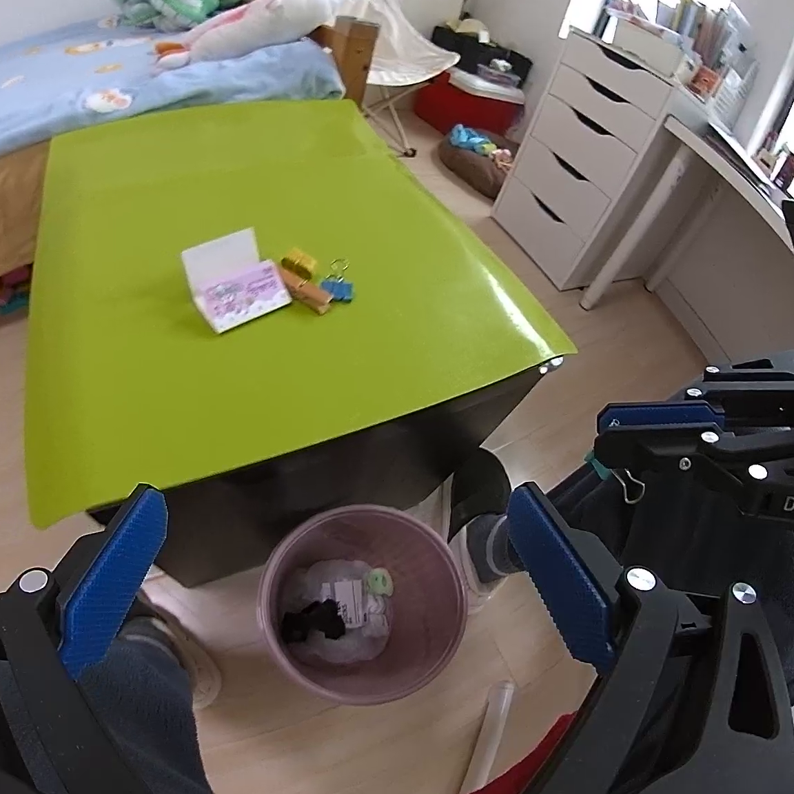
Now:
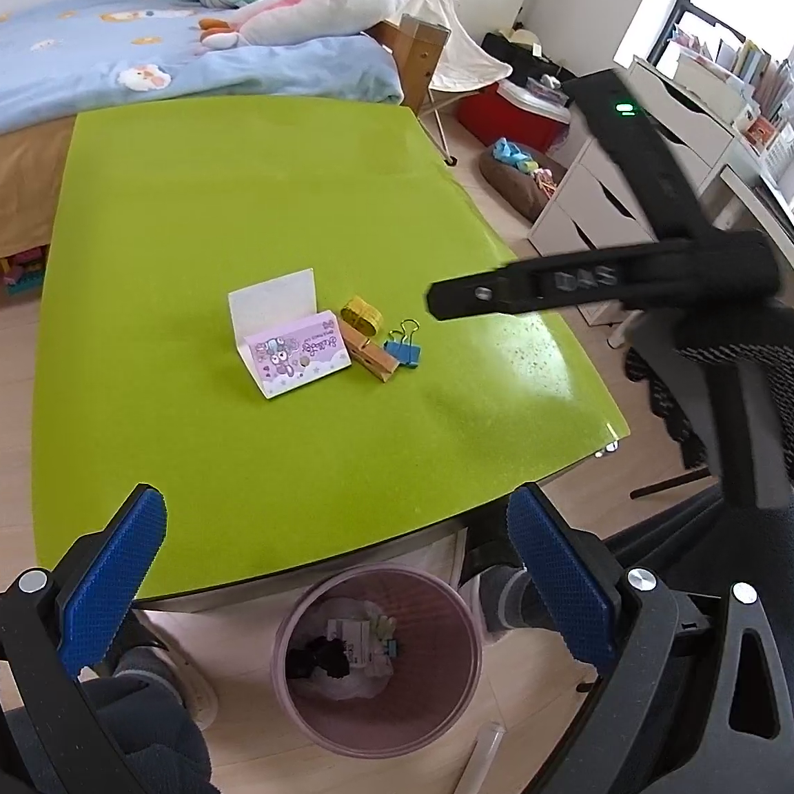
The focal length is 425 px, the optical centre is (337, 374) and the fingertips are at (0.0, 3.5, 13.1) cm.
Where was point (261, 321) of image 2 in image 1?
[212, 274]
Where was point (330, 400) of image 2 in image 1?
[273, 331]
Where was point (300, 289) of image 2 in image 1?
[244, 244]
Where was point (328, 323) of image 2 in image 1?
[268, 269]
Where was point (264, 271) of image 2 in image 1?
[213, 234]
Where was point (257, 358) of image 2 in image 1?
[208, 301]
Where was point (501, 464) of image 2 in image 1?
[438, 376]
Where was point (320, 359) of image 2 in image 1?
[263, 298]
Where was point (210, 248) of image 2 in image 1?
[171, 228]
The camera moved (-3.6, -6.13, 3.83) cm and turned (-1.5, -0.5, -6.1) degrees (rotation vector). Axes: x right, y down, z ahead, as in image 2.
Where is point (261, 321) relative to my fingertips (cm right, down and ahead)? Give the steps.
In image 1: (212, 274)
Lens distortion: too large to triangulate
Estimated depth ~ 27.1 cm
Right of the camera = (x - centre x) * depth / focal length = (261 - 337) * 27.1 / 425 = -4.8 cm
Down from the camera = (y - centre y) * depth / focal length = (321 - 374) * 27.1 / 425 = -3.4 cm
Offset = (right, down, depth) - fingertips = (-4.8, -3.4, 27.1) - (0.0, 3.5, 13.1) = (-4.8, -6.9, 14.0) cm
If I closed now, would that point be between the fingertips? no
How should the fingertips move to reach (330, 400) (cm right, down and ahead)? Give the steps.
In image 1: (273, 331)
Lens distortion: small
With the camera's turn undone = (273, 331) rotated by (1.5, 0.5, 6.1) degrees = (282, 313)
Shift in y = 313 - 400 = -87 px
Pixels from centre = 313 - 374 = -61 px
Depth = (focal length * move down - pixels from centre * move ahead) / shift = (425 * (-6.13) - (-61) * 3.83) / (-87) = (-2605.25 - (-233.63)) / (-87) = -2371.62 / (-87) = 27.3 cm
Right of the camera = (x - centre x) * depth / focal length = (330 - 337) * 27.3 / 425 = -0.4 cm
Down from the camera = (y - centre y) * depth / focal length = (400 - 374) * 27.3 / 425 = 1.7 cm
Offset = (right, down, depth) - fingertips = (-0.4, 1.7, 27.3) - (0.0, 3.5, 13.1) = (-0.4, -1.8, 14.2) cm
If I closed now, would that point be between the fingertips? no
